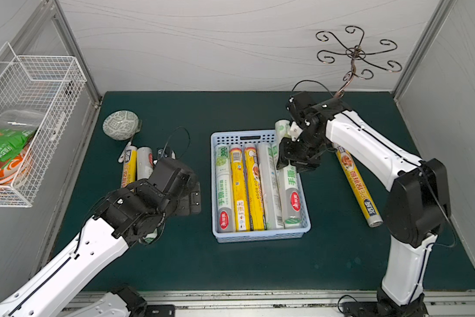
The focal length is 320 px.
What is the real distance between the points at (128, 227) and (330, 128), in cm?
41.2
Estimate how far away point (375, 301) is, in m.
0.773
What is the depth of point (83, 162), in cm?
104.2
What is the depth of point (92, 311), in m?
0.575
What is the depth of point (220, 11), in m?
1.001
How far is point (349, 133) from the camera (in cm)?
60.5
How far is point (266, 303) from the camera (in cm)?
78.2
